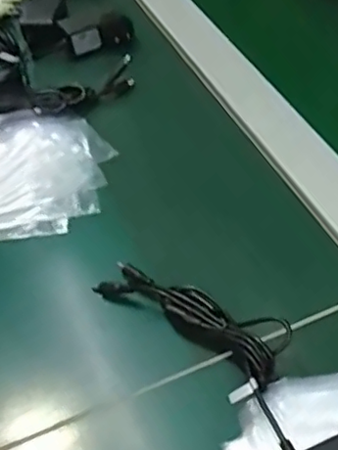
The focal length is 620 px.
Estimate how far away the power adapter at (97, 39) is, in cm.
65.3
